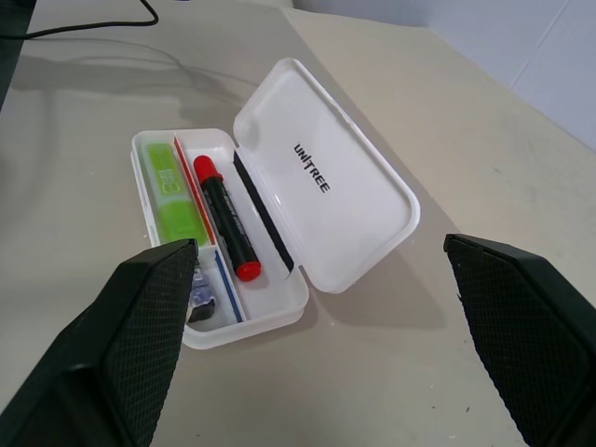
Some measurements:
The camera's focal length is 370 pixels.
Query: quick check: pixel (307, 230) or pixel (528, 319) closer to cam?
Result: pixel (528, 319)
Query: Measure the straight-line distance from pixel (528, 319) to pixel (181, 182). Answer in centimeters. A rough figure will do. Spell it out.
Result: twenty-six centimetres
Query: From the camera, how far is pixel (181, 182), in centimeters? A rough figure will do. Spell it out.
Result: twenty-nine centimetres
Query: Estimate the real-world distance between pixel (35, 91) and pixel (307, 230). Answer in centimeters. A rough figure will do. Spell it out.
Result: thirty centimetres
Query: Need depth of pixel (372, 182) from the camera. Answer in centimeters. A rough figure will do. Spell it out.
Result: twenty-three centimetres
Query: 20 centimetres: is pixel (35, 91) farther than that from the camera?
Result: yep
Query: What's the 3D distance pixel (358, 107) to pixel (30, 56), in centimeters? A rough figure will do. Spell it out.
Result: thirty-eight centimetres
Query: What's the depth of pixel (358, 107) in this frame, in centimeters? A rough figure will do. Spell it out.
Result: forty-nine centimetres
